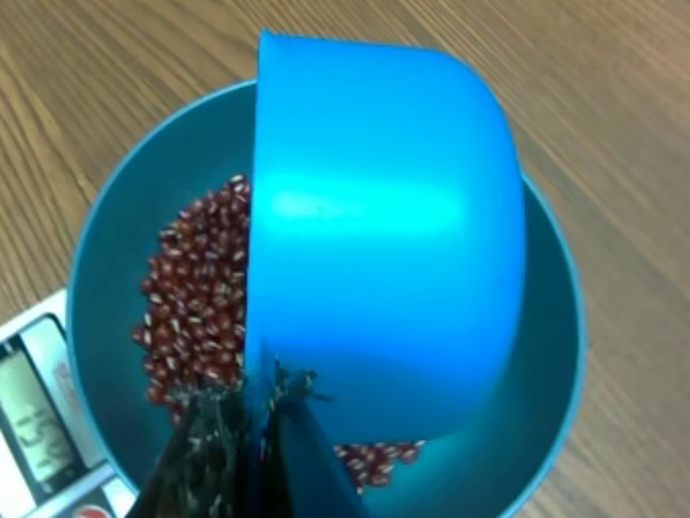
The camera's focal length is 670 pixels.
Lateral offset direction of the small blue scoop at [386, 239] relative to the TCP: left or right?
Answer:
right
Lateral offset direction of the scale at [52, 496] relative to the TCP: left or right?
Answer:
left
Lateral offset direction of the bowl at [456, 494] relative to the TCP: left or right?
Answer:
right
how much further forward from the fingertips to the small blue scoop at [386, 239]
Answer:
13 mm
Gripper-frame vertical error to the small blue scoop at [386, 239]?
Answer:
22 mm up
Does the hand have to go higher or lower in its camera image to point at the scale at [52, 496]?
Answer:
down
